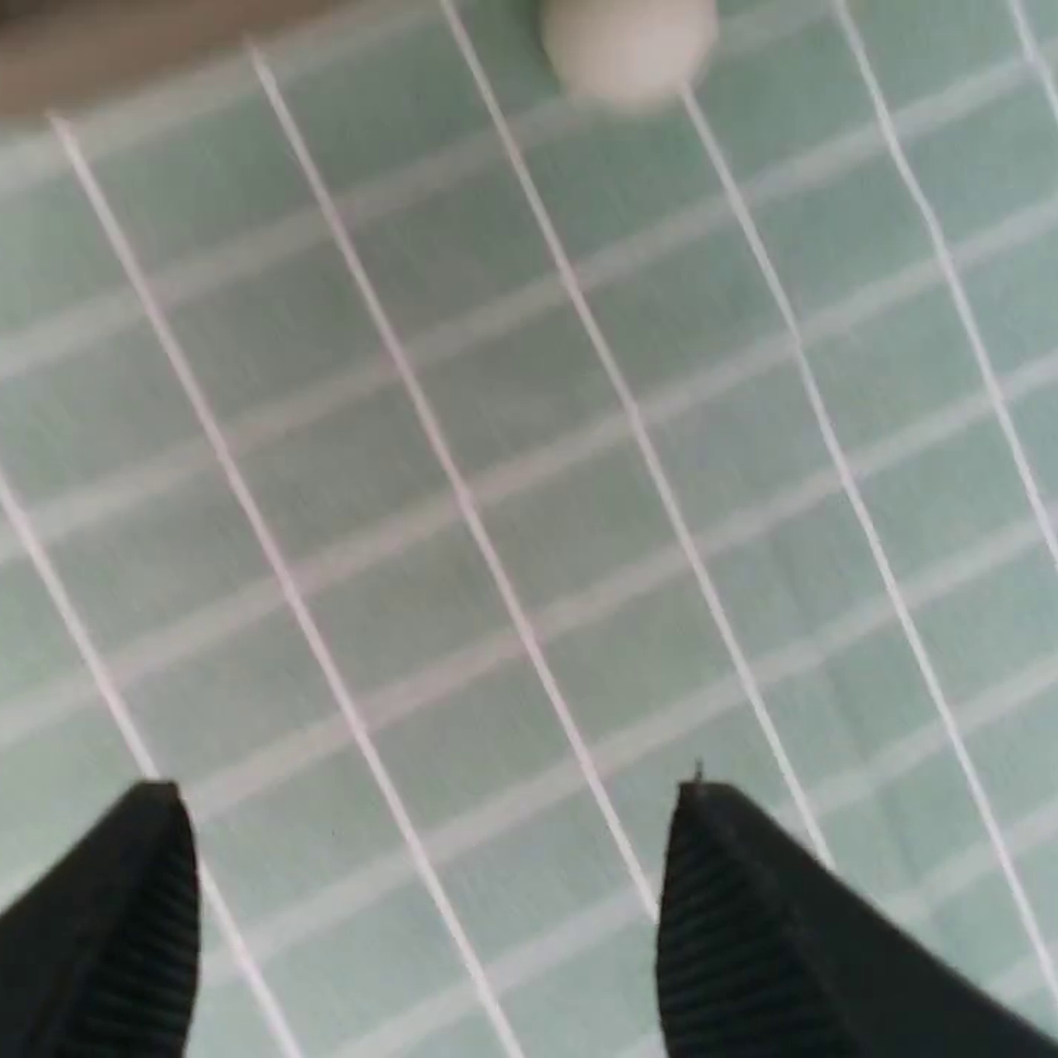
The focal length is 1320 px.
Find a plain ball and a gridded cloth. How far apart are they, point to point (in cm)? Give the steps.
Plain ball: pixel (628, 46), depth: about 30.8 cm
Gridded cloth: pixel (353, 438), depth: about 31.5 cm
Offset across the image: about 11.0 cm
Depth offset = 31.5 - 30.8 = 0.7 cm
Total distance = sqrt(offset across the image^2 + depth offset^2) = sqrt(11.0^2 + 0.7^2) = 11.0 cm
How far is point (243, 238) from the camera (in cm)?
30.9
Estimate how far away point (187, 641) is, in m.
0.308
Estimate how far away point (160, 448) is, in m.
0.306
